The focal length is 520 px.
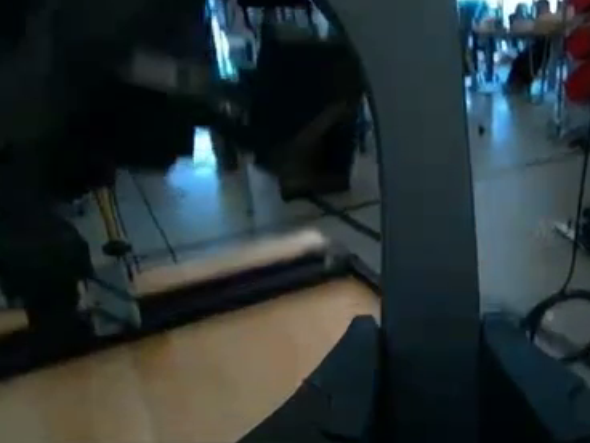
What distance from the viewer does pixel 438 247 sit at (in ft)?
0.30

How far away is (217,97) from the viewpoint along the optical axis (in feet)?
0.72

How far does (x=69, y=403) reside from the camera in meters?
0.55

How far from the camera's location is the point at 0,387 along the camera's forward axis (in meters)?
0.59

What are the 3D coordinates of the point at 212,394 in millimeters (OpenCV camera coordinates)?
(-82, 176, 537)

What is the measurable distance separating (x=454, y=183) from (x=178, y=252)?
2.79m

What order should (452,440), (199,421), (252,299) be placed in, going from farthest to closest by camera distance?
(252,299) > (199,421) > (452,440)

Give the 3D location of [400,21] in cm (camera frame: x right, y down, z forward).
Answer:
(2.1, -3.9, 10.0)

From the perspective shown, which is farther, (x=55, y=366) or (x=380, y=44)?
(x=55, y=366)

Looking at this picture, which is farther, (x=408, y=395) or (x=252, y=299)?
(x=252, y=299)

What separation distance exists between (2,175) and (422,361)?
21.91 inches

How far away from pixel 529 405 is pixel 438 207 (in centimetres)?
4.0

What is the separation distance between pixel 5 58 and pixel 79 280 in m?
0.49

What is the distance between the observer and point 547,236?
99.60 inches

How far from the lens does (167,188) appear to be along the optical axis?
3.87 metres

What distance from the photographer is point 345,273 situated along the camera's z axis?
0.75 metres

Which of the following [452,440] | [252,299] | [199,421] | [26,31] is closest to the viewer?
[452,440]

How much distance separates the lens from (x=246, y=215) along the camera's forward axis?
3220mm

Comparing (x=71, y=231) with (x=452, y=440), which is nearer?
(x=452, y=440)

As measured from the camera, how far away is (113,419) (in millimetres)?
520

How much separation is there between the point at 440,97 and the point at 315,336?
0.54 metres

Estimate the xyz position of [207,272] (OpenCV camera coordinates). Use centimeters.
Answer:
(-12.4, 7.5, 78.6)
